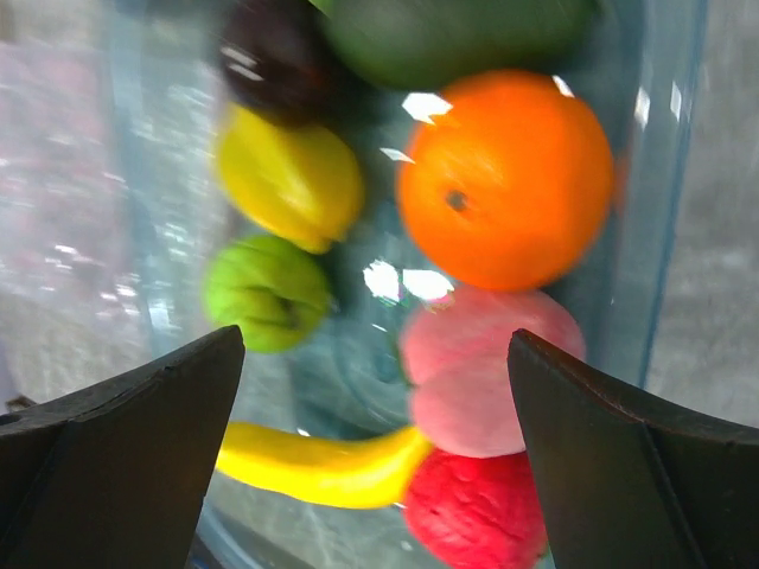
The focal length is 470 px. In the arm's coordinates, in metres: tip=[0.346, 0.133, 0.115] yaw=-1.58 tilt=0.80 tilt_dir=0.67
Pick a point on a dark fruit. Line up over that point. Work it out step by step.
Dark fruit: pixel (273, 59)
Spot straight below the gripper: (439, 301)
Gap right in the picture ≈ -0.078 m
Gap up in the picture ≈ 0.094 m
Picture right, in the arm's axes = (cos(yaw), sin(yaw)) = (cos(-1.58), sin(-1.58)) = (-0.009, -1.000)
Picture up, in the arm's axes = (-sin(yaw), cos(yaw)) = (1.000, -0.009)
Move = gap right × picture right + gap up × picture up = -0.078 × (-0.009, -1.000) + 0.094 × (1.000, -0.009) = (0.095, 0.077) m
Target = tip + move = (0.346, 0.133) + (0.095, 0.077) = (0.441, 0.210) m
Length of the move = √(0.095² + 0.077²) = 0.122 m
Lined up to begin with (within 0.02 m)? 0.122 ≥ 0.02, so no
